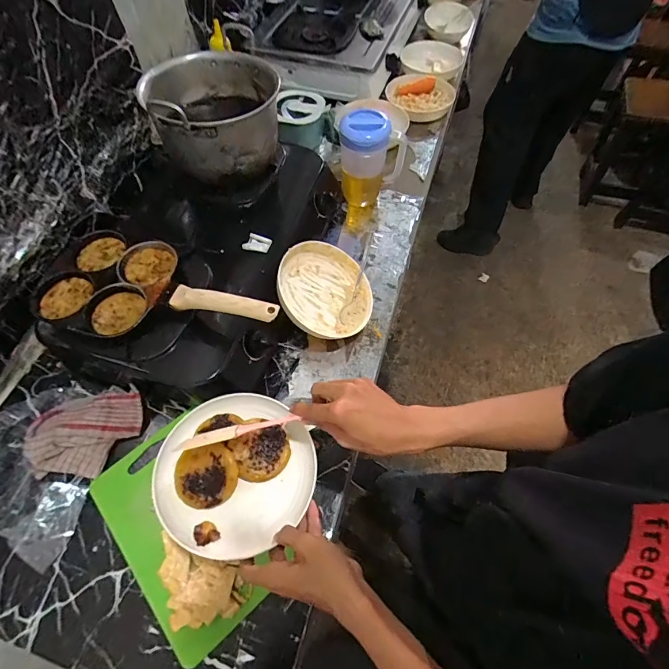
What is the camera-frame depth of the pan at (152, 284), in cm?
57.0
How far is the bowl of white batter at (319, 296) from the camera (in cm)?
70.9
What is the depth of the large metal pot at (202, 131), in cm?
68.5
